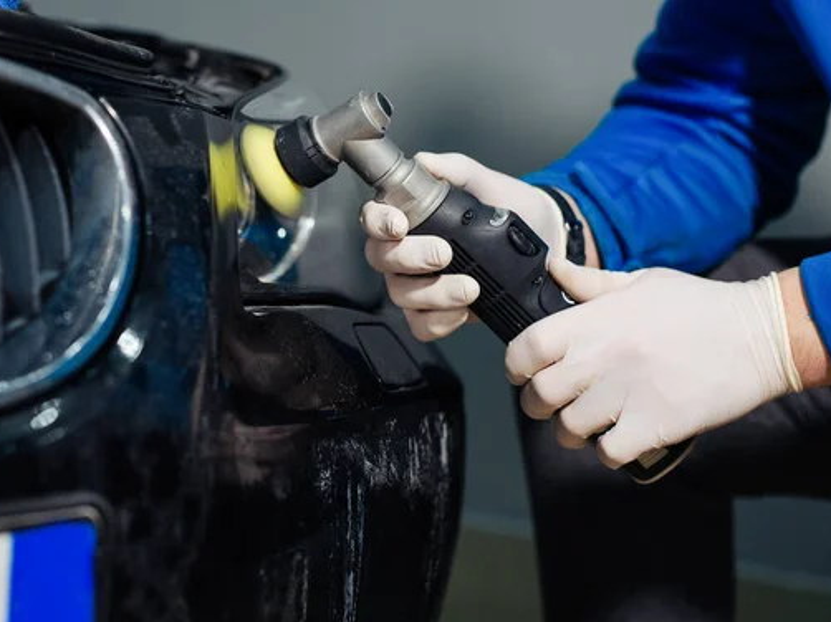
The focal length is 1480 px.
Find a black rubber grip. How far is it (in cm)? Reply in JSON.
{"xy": [513, 283], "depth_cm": 76.9}
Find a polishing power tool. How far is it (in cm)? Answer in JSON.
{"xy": [426, 214], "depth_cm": 76.0}
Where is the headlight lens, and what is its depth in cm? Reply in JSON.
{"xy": [310, 230], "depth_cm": 85.3}
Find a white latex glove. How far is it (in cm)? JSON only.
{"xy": [653, 356], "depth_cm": 78.4}
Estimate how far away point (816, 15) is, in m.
0.866
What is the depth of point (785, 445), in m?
0.941
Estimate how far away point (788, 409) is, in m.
0.942
